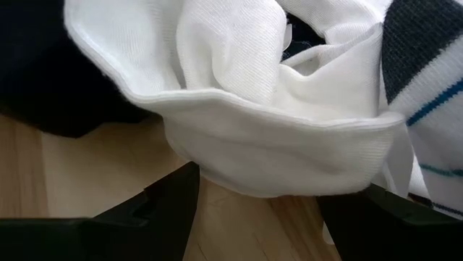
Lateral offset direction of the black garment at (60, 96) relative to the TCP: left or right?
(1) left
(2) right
(1)
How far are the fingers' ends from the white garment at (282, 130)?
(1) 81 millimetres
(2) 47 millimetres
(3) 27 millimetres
(2)
